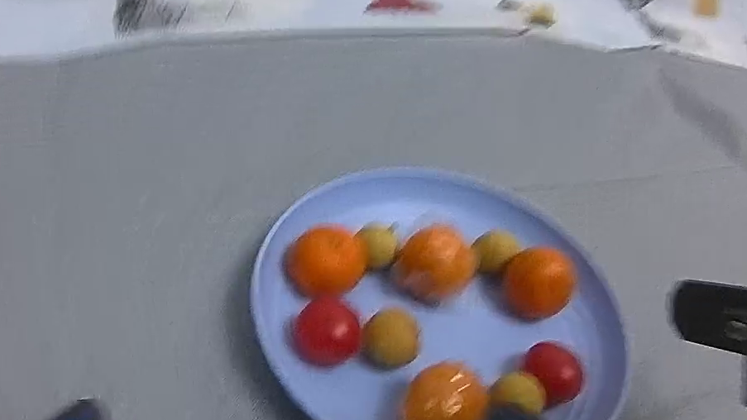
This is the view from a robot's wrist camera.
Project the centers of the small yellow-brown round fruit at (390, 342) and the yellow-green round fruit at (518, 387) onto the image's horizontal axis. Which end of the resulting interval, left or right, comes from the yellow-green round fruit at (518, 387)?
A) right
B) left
A
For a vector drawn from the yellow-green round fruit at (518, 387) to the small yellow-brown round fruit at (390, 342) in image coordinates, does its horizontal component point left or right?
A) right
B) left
B
